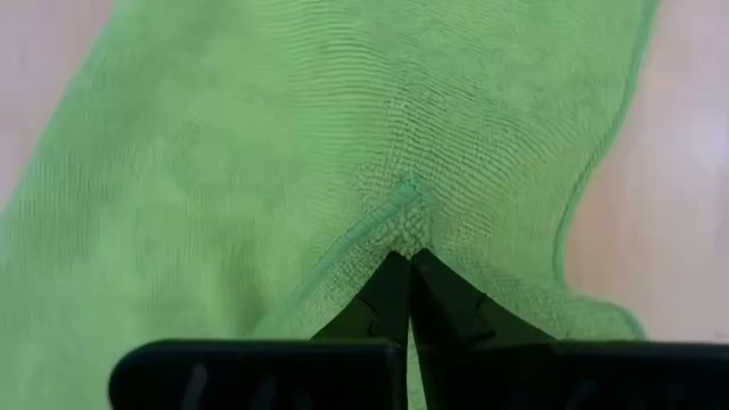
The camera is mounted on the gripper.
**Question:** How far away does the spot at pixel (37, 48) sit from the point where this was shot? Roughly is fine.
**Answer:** 6 inches

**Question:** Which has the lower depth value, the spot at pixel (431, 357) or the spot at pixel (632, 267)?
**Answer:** the spot at pixel (431, 357)

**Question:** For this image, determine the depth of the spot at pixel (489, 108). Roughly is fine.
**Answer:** 6 inches

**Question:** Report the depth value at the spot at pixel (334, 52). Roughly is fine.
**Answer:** 6 inches

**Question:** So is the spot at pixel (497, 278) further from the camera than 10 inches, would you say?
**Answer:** no

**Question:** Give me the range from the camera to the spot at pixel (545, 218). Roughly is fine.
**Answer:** 6 inches

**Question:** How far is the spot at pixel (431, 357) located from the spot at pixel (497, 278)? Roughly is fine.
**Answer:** 3 inches

